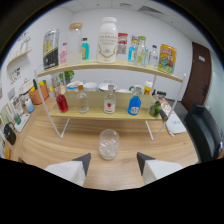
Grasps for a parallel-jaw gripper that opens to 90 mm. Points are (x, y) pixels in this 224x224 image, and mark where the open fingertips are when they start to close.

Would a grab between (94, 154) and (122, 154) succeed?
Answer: No

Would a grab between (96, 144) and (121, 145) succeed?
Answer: Yes

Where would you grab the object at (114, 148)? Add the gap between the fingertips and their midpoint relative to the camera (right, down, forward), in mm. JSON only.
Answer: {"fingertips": [[96, 140], [121, 142]], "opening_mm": 83, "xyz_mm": [-9, 96, 275]}

